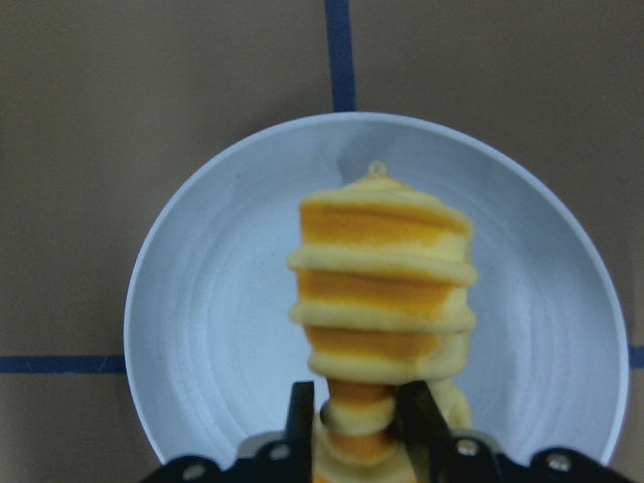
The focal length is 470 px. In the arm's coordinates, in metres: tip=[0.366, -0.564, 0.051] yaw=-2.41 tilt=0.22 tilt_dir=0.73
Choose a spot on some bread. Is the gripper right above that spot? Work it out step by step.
Bread: at (381, 281)
Spot straight below the gripper: (359, 413)
Error right in the picture: about 0.008 m
Error up in the picture: about 0.044 m
Picture right, in the arm's axes = (cos(yaw), sin(yaw)) = (cos(-2.41), sin(-2.41)) = (-0.744, -0.668)
Picture up, in the arm's axes = (-sin(yaw), cos(yaw)) = (0.668, -0.744)
Move = error right * picture right + error up * picture up = 0.008 * (-0.744, -0.668) + 0.044 * (0.668, -0.744) = (0.023, -0.038) m
New position = tip + move = (0.366, -0.564) + (0.023, -0.038) = (0.389, -0.602) m
Length of the move = sqrt(0.023^2 + (-0.038)^2) = 0.044 m
Lined up (within 0.02 m)? 0.044 >= 0.02, so no
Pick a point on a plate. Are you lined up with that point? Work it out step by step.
Plate: at (222, 303)
Spot straight below the gripper: (359, 413)
Error right in the picture: about -0.074 m
Error up in the picture: about 0.024 m
Picture right, in the arm's axes = (cos(yaw), sin(yaw)) = (cos(-2.41), sin(-2.41)) = (-0.744, -0.668)
Picture up, in the arm's axes = (-sin(yaw), cos(yaw)) = (0.668, -0.744)
Move = error right * picture right + error up * picture up = -0.074 * (-0.744, -0.668) + 0.024 * (0.668, -0.744) = (0.071, 0.032) m
New position = tip + move = (0.366, -0.564) + (0.071, 0.032) = (0.437, -0.532) m
Length of the move = sqrt(0.071^2 + 0.032^2) = 0.078 m
Lined up (within 0.02 m)? 0.078 >= 0.02, so no
